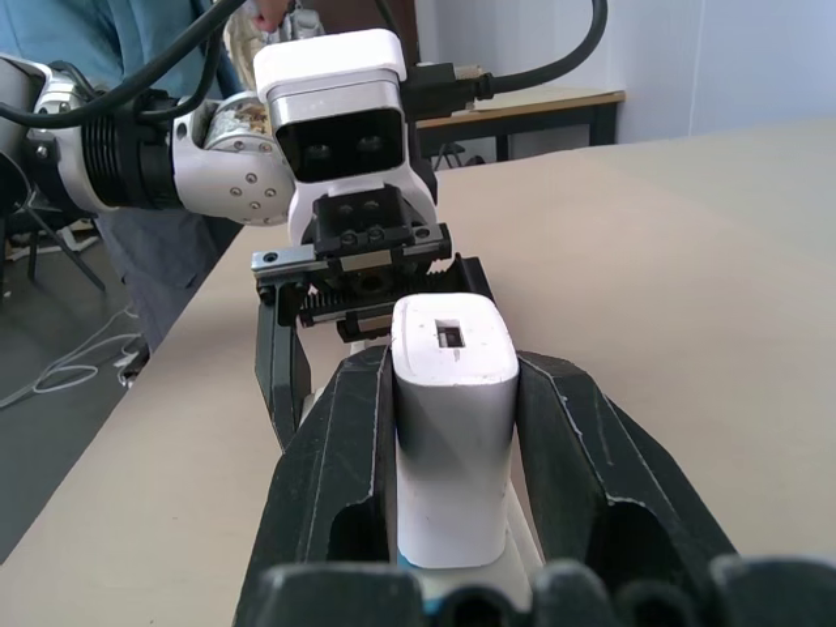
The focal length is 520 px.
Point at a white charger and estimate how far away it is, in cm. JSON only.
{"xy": [453, 358], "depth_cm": 9.1}
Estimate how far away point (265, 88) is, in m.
0.16
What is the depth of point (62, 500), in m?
0.20
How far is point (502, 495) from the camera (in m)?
0.10
